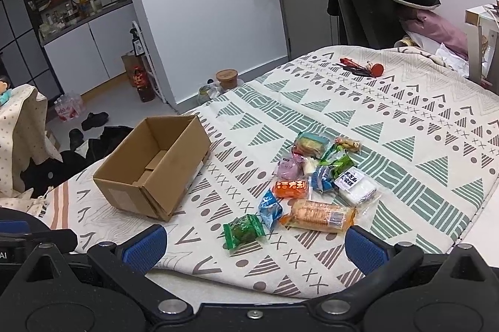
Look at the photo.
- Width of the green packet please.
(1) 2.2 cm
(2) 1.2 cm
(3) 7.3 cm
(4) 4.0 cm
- (4) 4.0 cm
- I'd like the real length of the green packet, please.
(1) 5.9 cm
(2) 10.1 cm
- (1) 5.9 cm
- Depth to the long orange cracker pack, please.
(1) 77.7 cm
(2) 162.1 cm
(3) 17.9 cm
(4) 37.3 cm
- (4) 37.3 cm
